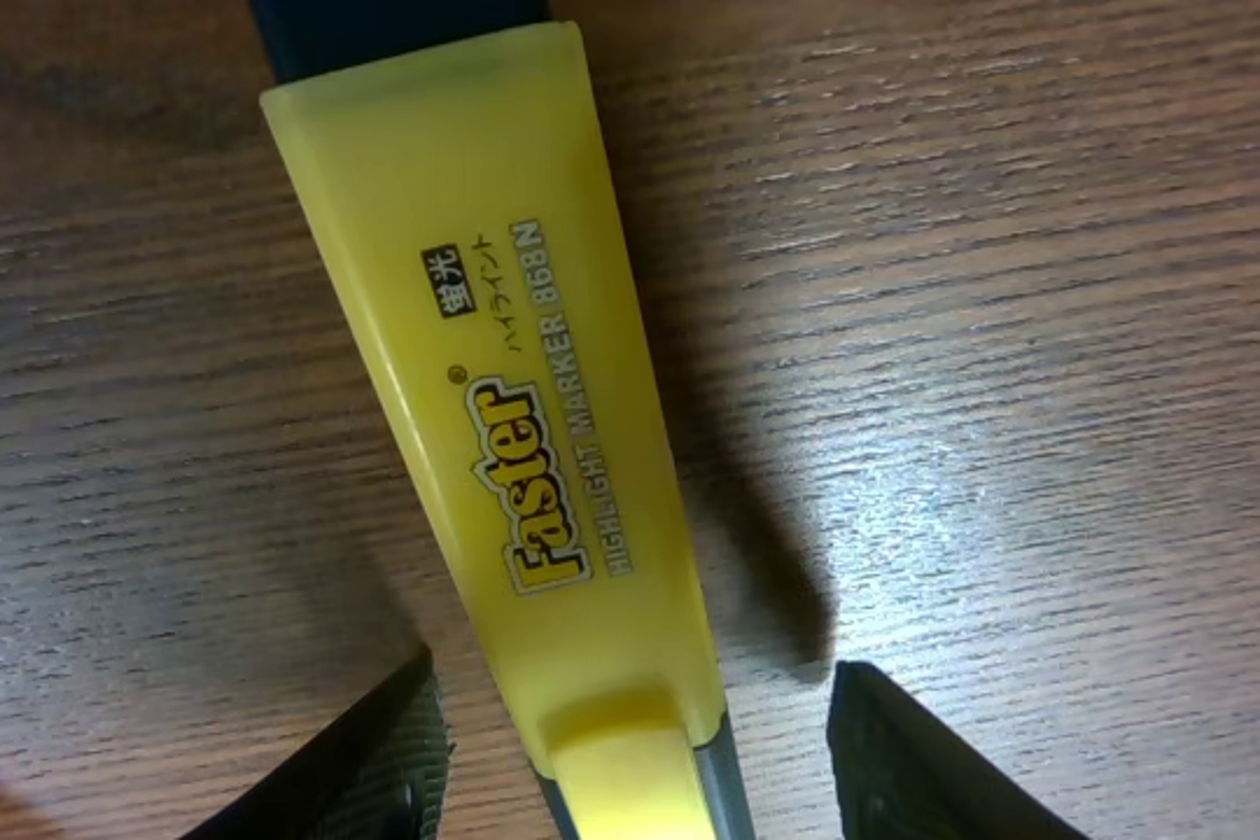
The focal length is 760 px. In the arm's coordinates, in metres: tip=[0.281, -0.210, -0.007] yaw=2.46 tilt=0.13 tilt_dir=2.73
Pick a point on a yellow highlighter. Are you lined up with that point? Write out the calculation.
Yellow highlighter: pixel (428, 106)
Where the gripper would land: (640, 695)
Offset right in the picture: about -0.018 m
Offset up in the picture: about 0.069 m
Picture right, in the arm's axes = (cos(yaw), sin(yaw)) = (cos(2.46), sin(2.46)) = (-0.777, 0.630)
Picture up, in the arm's axes = (-sin(yaw), cos(yaw)) = (-0.630, -0.777)
Move = offset right * picture right + offset up * picture up = -0.018 * (-0.777, 0.630) + 0.069 * (-0.630, -0.777) = (-0.029, -0.065) m
Goal = tip + move = (0.281, -0.210) + (-0.029, -0.065) = (0.252, -0.275) m
Distance to move = sqrt((-0.029)^2 + (-0.065)^2) = 0.071 m
Lined up (within 0.02 m)? 0.071 >= 0.02, so no
